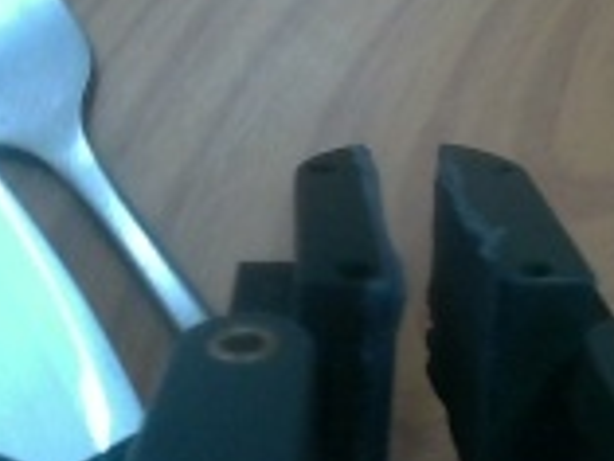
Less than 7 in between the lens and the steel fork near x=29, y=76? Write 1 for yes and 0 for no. 1
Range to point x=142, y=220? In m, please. 0.119 m
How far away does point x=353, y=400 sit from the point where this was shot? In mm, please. 85 mm
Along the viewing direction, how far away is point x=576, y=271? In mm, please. 81 mm
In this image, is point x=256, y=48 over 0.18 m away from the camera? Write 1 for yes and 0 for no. 0
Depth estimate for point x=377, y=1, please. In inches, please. 5.1 in
